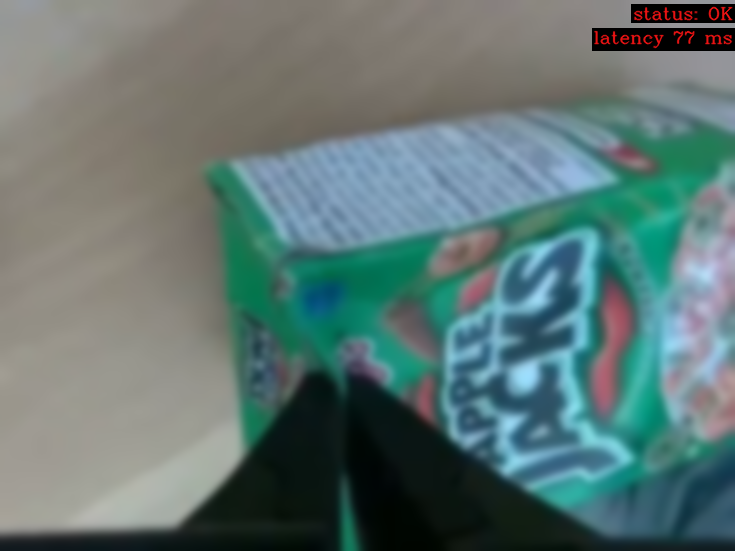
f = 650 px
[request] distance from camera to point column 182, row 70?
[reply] 5.0 in
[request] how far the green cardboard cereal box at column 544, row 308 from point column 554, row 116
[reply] 2.0 in
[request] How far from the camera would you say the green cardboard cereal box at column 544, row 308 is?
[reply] 4.6 in
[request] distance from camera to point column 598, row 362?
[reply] 5.0 in
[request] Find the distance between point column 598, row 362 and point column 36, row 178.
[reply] 4.6 in
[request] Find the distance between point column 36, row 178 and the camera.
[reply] 5.0 in
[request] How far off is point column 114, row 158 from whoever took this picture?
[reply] 5.1 in
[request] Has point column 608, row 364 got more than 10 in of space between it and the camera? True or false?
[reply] False
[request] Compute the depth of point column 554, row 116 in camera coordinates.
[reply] 5.7 in
